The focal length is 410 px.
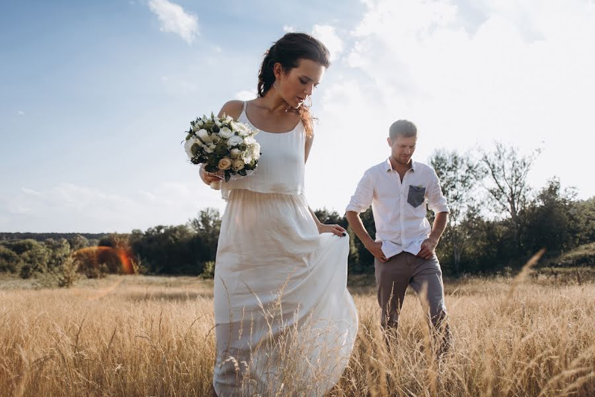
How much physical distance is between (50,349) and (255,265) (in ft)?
6.13

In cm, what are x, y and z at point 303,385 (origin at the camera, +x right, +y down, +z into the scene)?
(4, 104, 230)

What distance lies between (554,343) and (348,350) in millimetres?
1715

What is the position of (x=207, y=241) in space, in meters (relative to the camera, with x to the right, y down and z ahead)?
(-10.70, 5.05, 48.97)

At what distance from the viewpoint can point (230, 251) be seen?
2941 mm

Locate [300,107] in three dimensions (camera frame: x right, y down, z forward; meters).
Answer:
(0.02, -0.75, 3.39)

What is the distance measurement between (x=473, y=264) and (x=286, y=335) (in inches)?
1167

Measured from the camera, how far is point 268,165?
298 cm

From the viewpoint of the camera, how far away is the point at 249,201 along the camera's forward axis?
9.84 ft

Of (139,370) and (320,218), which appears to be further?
(320,218)

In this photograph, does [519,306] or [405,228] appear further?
[519,306]

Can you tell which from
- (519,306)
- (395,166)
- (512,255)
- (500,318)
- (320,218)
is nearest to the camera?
(500,318)

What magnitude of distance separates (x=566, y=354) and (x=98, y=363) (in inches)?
143

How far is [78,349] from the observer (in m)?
3.63

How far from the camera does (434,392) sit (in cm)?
232

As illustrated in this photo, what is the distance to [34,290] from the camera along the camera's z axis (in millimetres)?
16344

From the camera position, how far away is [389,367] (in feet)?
9.01

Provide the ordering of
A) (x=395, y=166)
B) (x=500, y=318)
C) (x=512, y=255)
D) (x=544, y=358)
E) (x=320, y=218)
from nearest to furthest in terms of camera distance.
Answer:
(x=544, y=358)
(x=500, y=318)
(x=395, y=166)
(x=512, y=255)
(x=320, y=218)

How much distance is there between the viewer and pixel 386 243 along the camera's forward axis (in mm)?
4098

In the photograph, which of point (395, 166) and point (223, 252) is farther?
point (395, 166)

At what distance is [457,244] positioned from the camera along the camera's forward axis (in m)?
29.0

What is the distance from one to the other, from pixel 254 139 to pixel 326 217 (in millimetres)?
35593

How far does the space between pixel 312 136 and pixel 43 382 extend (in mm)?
2674
